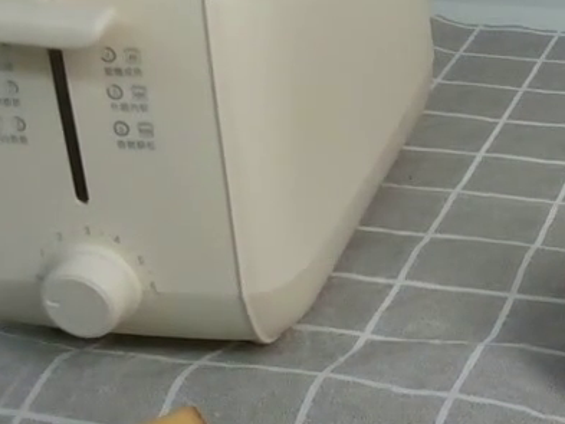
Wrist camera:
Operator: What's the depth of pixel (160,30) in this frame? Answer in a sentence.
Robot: The camera sees pixel (160,30) at a depth of 42.6 centimeters.
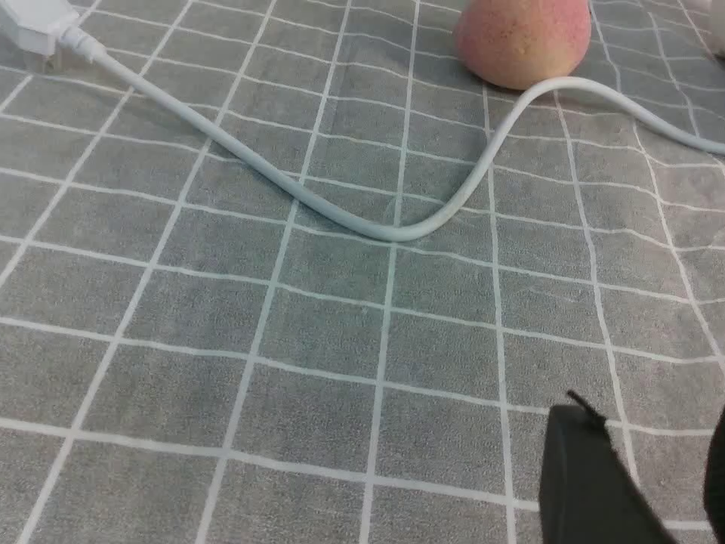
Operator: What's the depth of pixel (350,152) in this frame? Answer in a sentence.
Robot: The camera sees pixel (350,152) at a depth of 35.3 centimeters.
